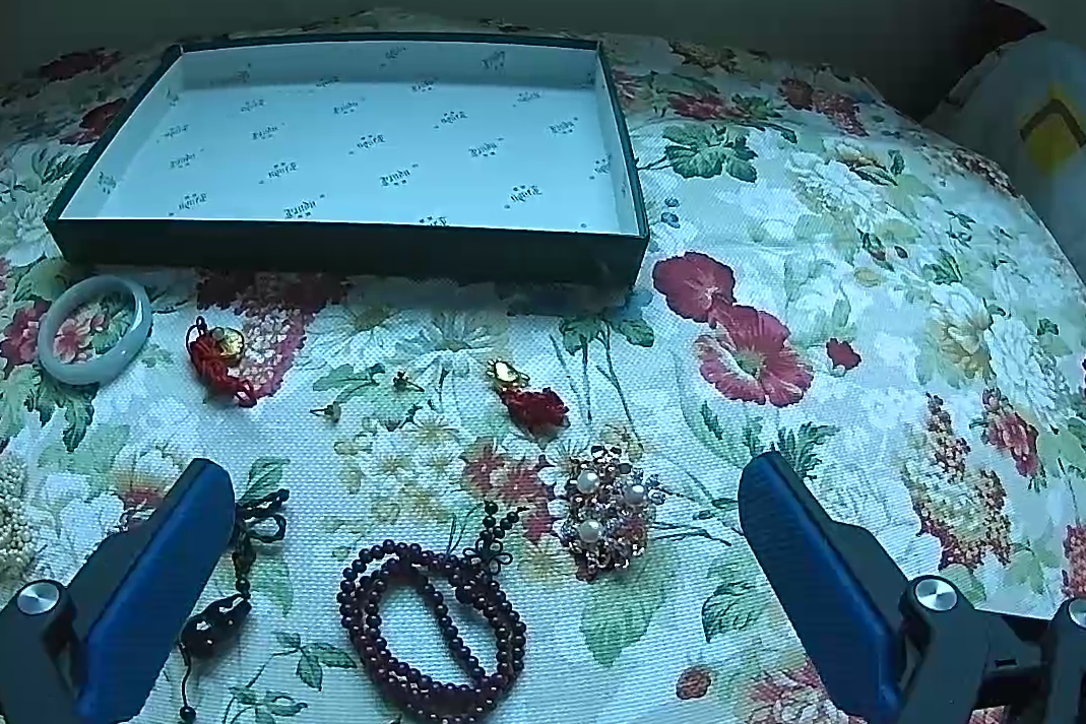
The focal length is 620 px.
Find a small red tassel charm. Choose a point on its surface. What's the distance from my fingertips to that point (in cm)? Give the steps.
Where the fingertips would meet: at (490, 462), depth ≈ 12.9 cm
Small red tassel charm: at (532, 399), depth ≈ 25.5 cm
Forward = object depth − fingertip depth = 25.5 − 12.9 = 12.6 cm
Right of the fingertips ≈ 1.8 cm
Down from the fingertips ≈ 0.9 cm
Straight-line distance = √(forward² + right² + down²) = √(12.6² + 1.8² + 0.9²) = 12.8 cm
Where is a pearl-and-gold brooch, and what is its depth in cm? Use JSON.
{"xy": [607, 511], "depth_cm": 22.2}
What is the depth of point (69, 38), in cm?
54.4
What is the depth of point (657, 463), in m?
0.250
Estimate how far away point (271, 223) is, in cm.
28.7
